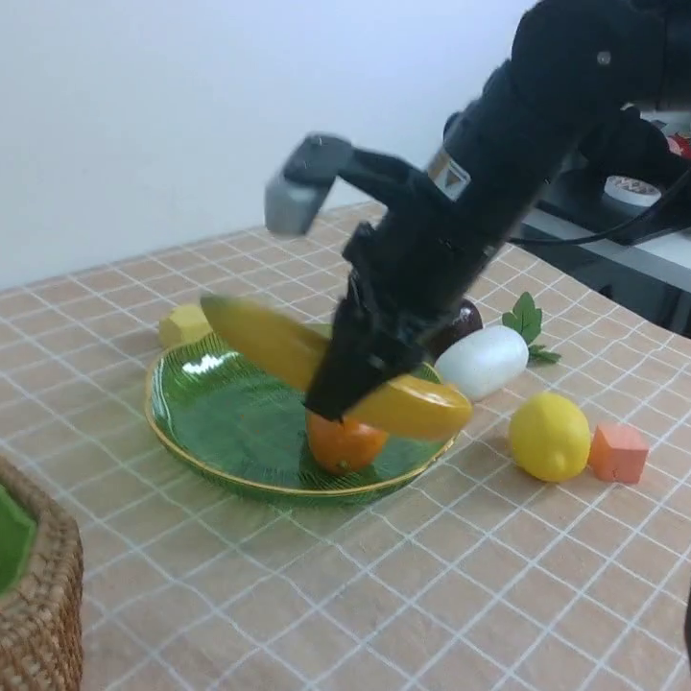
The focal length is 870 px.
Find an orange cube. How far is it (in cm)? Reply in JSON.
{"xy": [620, 451], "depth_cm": 71.8}
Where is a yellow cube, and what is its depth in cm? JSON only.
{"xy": [185, 324], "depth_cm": 75.6}
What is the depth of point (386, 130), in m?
1.193
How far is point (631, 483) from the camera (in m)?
0.735
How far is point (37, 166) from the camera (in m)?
0.813
